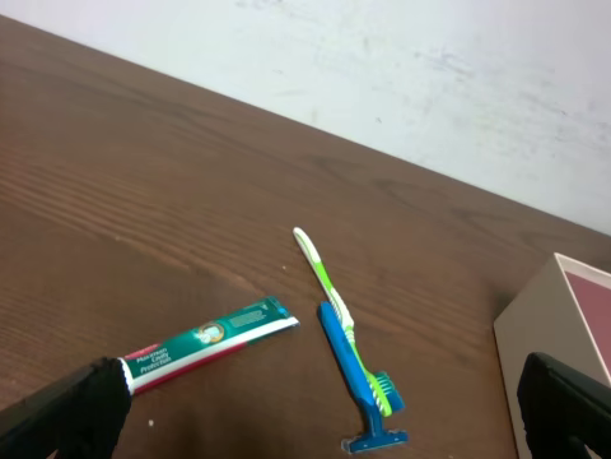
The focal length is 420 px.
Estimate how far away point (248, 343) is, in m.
0.285
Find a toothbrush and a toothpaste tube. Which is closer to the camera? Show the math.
Toothbrush: pixel (385, 394), depth ≈ 27.2 cm
Toothpaste tube: pixel (173, 357), depth ≈ 23.9 cm
Depths: 23.9 < 27.2
Closer: toothpaste tube
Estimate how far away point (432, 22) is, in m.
0.504
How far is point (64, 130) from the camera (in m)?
0.411
